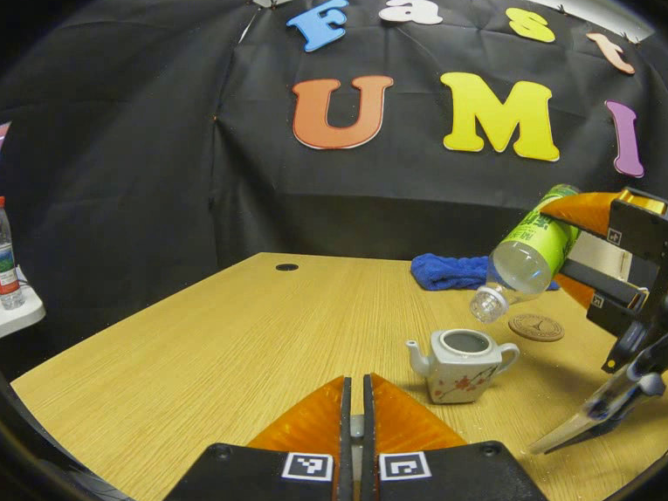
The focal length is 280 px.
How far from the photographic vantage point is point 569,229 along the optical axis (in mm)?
167

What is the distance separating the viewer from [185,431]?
14.6cm

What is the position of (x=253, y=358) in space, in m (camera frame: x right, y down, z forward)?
(-0.086, 0.127, 0.265)

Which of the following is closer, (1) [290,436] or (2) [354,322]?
(1) [290,436]

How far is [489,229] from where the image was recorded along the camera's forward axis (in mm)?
635

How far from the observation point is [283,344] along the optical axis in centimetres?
29.8

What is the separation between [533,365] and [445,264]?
332 mm

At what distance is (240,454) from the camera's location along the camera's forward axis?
0.196 feet

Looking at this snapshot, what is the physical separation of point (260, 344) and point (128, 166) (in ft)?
2.085

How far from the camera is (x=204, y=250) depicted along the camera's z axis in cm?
79.9

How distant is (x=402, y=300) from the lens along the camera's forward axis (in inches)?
17.21

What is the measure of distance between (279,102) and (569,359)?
3.177 feet

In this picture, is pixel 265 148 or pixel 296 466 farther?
pixel 265 148

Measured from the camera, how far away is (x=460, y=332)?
210mm

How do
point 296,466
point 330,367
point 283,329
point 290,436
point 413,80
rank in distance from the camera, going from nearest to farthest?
1. point 296,466
2. point 290,436
3. point 330,367
4. point 283,329
5. point 413,80

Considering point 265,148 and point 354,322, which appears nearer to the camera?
point 354,322

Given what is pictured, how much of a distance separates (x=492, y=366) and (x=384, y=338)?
160 mm

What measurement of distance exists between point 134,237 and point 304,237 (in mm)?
478

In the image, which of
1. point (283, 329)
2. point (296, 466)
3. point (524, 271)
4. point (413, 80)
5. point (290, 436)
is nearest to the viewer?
point (296, 466)

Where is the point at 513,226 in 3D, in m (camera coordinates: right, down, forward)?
(0.457, -0.078, 0.611)

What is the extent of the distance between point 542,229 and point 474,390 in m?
0.156

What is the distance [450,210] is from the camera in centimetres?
65.7

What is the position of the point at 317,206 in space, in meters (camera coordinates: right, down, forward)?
(-0.046, -0.137, 0.754)
